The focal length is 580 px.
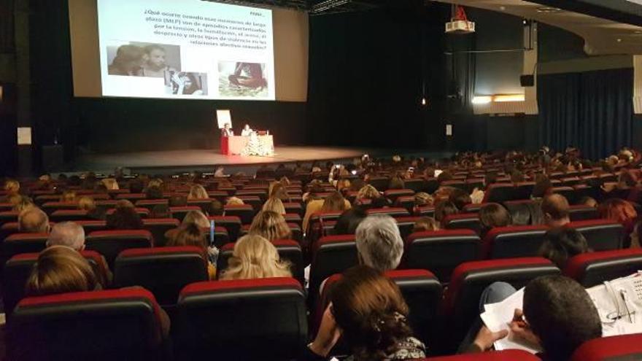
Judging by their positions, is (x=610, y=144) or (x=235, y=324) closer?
(x=235, y=324)

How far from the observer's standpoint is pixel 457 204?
5.39 meters

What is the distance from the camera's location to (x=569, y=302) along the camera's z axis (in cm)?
160

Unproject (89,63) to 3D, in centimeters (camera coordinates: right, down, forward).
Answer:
(-672, -339, 1684)

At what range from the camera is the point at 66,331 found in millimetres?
1896

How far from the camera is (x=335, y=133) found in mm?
22625

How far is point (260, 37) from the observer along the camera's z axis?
1866 centimetres

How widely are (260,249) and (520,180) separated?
529 cm

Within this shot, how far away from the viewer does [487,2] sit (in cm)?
757

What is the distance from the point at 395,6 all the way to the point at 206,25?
6414 mm

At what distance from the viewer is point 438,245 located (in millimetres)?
3242

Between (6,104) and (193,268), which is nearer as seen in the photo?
(193,268)

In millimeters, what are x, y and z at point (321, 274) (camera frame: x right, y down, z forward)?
(2, 543, 3348)

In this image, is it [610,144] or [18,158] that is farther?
[610,144]

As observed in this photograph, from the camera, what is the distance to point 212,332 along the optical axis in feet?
6.86

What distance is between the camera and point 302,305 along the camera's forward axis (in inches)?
83.0

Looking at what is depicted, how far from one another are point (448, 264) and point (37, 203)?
222 inches

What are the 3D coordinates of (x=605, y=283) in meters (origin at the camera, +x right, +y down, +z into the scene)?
(1.01, 0.36, 2.06)

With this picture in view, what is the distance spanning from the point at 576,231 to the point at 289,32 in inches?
742

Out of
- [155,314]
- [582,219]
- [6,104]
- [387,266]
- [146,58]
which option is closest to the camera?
[155,314]

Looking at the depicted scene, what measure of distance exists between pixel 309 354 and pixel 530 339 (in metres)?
0.85

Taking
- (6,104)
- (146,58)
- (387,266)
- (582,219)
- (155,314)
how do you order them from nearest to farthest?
(155,314), (387,266), (582,219), (6,104), (146,58)

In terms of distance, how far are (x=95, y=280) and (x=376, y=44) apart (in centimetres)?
1956
